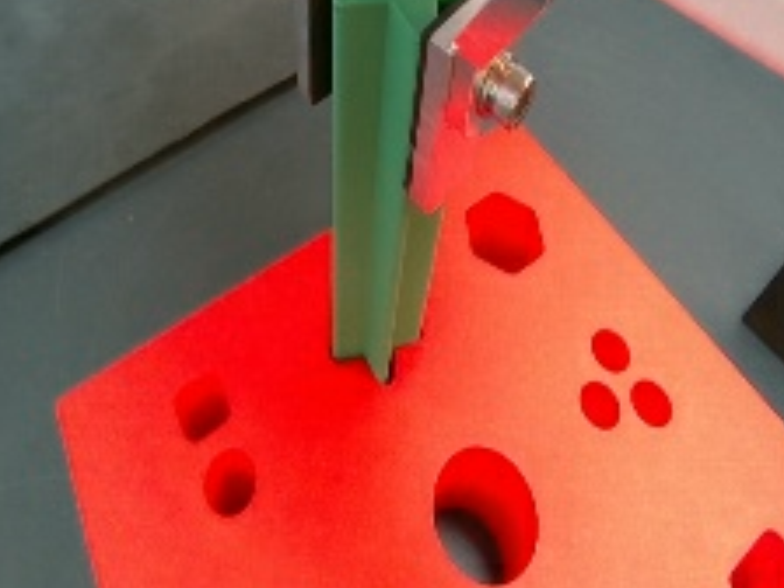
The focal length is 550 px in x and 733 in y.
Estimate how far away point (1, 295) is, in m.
0.286
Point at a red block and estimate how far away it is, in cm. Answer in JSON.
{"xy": [607, 547], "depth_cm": 18.0}
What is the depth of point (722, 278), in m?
0.293
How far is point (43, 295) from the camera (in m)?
0.286
